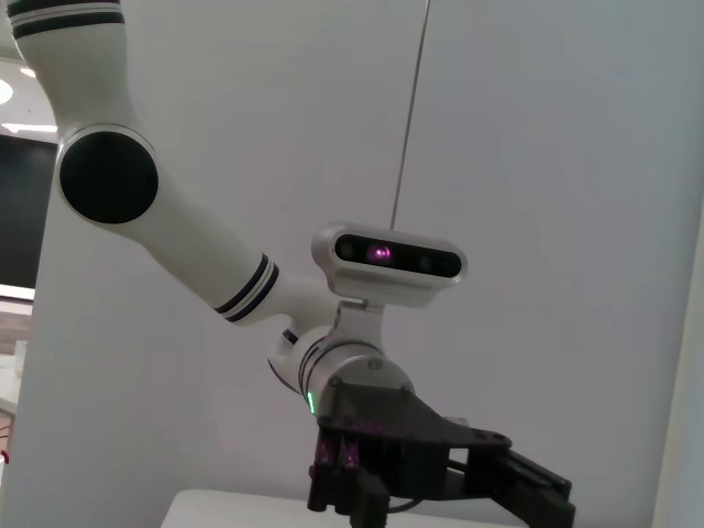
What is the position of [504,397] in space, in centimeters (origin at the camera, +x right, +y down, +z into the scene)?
(15.7, 14.3, 72.5)

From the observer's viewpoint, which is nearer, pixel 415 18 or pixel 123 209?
pixel 123 209

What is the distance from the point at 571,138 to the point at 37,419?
61.5 centimetres

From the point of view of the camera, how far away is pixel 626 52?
708 mm

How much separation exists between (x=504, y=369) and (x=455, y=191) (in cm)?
19.9

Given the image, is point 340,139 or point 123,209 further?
point 340,139

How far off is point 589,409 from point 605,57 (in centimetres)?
38.0

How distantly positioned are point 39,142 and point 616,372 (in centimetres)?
275.6

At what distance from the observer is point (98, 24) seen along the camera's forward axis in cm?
32.4

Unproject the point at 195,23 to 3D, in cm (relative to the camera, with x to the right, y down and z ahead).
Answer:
(-15.9, -23.4, 65.0)

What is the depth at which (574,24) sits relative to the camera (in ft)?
2.291

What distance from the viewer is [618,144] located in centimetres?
72.3

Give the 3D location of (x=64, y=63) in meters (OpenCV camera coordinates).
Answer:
(-0.141, -0.097, 0.322)

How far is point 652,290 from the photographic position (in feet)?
2.452

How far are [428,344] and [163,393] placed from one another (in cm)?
27.6

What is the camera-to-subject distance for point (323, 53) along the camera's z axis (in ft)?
2.193

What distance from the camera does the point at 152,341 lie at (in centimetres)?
66.7

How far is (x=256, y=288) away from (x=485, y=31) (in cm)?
43.0

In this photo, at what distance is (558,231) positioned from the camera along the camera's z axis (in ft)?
2.373

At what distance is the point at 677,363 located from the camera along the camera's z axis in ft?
2.488
